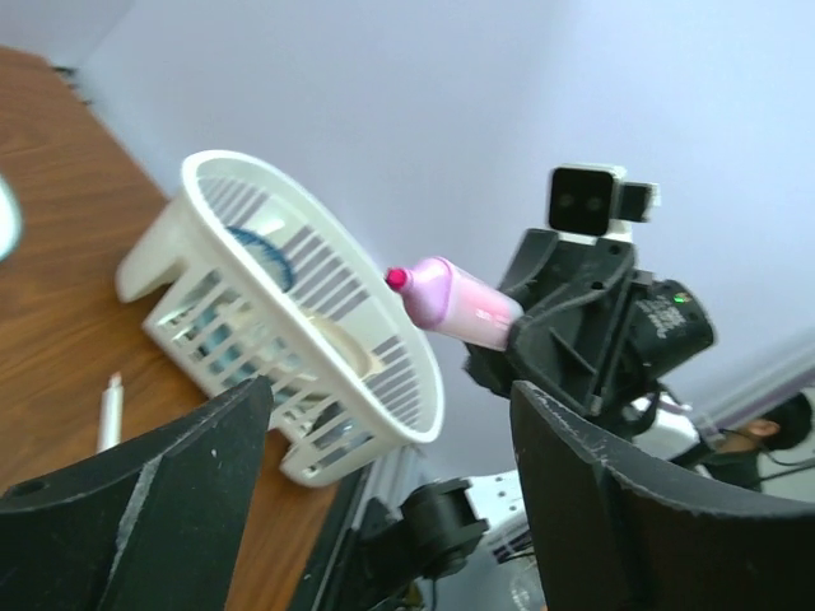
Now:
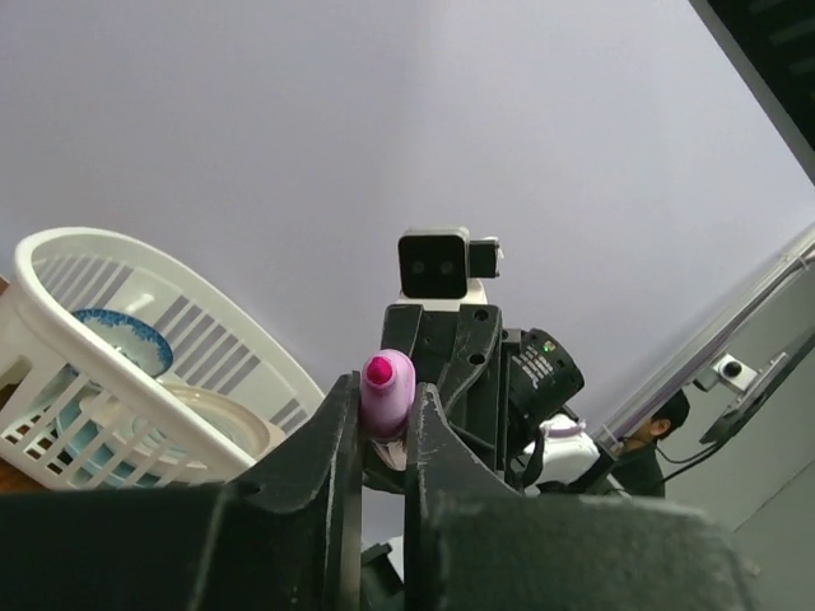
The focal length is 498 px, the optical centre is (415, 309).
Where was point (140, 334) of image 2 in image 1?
[268, 255]
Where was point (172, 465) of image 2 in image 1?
[286, 373]
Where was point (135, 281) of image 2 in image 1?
[269, 207]
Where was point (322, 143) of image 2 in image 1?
[455, 89]
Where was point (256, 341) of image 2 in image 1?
[367, 277]
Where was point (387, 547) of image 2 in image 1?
[467, 483]
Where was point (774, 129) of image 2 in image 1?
out of view
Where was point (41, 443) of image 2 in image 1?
[186, 335]
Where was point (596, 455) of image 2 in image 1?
[695, 440]
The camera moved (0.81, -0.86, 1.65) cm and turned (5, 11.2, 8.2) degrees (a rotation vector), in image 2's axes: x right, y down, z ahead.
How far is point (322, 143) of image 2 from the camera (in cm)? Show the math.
Same point in image 1: (455, 89)
Lens distortion: small
With the camera's turn undone = (455, 89) rotated by (-5, -11.2, -8.2) degrees = (330, 141)
Shift in x = 330 - 322 = 8 px, too small to triangulate
Depth ≈ 68.0 cm
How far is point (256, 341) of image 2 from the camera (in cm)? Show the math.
Same point in image 1: (367, 277)
Lens distortion: small
With the camera's turn undone = (367, 277) rotated by (-5, -11.2, -8.2) degrees = (265, 335)
Shift in x = 265 - 256 = 9 px, too small to triangulate
Depth ≈ 71.9 cm
